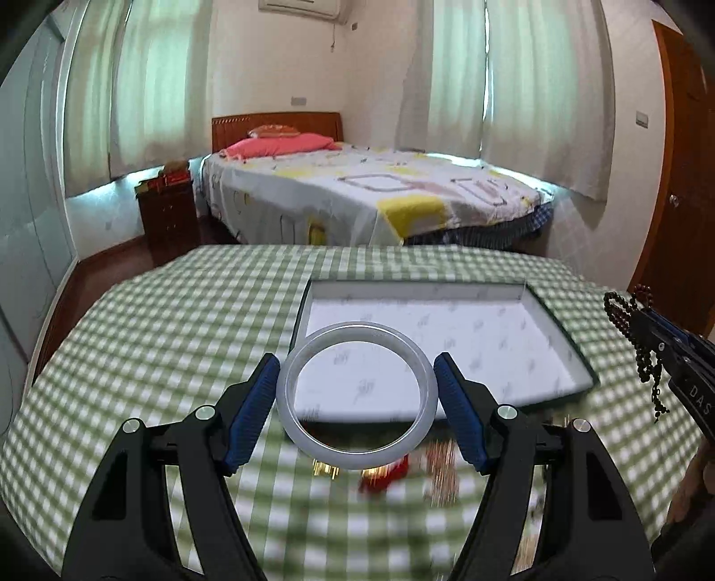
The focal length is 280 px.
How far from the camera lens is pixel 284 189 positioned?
81.0cm

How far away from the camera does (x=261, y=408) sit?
0.284 ft

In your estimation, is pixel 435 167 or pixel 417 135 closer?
pixel 435 167

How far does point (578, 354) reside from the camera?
237 mm

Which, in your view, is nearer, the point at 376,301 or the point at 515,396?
the point at 515,396

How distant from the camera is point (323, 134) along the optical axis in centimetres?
244.4

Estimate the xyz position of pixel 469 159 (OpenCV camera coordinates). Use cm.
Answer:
(75.3, -87.3, 160.8)

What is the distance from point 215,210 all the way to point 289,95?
143.0 centimetres

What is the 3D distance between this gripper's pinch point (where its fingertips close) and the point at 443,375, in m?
0.046

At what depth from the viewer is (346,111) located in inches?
94.76

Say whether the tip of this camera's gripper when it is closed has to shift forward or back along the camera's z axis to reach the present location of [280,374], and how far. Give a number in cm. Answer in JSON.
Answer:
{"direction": "back", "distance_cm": 1.8}

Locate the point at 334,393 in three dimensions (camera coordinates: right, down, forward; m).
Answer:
(-0.022, 0.096, 0.241)

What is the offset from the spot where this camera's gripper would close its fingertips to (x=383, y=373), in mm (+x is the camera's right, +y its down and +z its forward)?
(26, 50, 133)

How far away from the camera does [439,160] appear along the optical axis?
5.204 ft

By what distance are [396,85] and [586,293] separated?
7.442ft

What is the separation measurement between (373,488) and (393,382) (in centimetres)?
11.0

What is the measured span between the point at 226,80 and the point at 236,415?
2620mm

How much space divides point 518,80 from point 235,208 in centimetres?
181.1

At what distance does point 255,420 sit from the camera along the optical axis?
79mm

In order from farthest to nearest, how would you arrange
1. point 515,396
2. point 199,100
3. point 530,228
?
point 199,100 > point 530,228 > point 515,396

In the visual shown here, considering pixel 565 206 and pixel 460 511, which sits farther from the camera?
pixel 565 206

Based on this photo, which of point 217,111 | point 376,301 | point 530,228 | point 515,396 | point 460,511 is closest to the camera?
point 460,511

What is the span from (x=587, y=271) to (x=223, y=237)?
97.65 inches

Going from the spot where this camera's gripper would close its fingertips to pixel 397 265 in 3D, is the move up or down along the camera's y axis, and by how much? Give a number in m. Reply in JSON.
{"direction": "up", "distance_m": 0.075}

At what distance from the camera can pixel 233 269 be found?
0.431 meters

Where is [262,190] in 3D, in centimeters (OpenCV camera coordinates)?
(-36.1, -36.9, 94.5)

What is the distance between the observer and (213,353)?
0.273 metres
